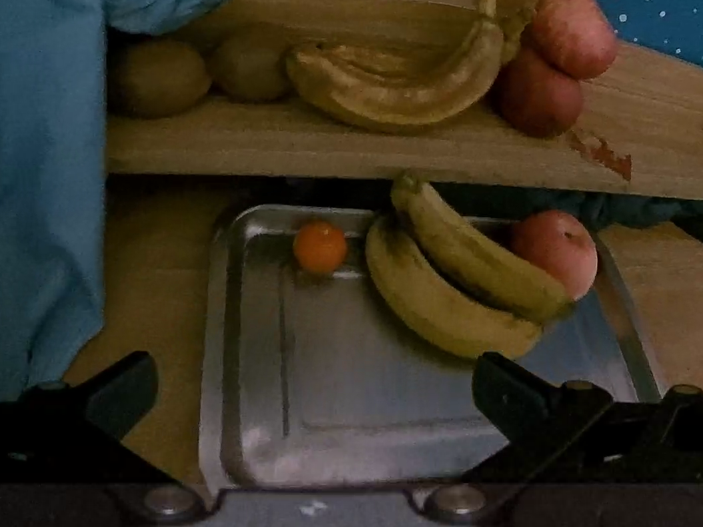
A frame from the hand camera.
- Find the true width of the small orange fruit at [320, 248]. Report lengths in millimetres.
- About 32 mm.
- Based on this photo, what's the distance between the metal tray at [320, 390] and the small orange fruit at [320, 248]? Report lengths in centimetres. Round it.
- About 8 cm.
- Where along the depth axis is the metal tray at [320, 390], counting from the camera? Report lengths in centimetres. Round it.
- About 26 cm.
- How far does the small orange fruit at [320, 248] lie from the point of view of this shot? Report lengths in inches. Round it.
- About 12 in.
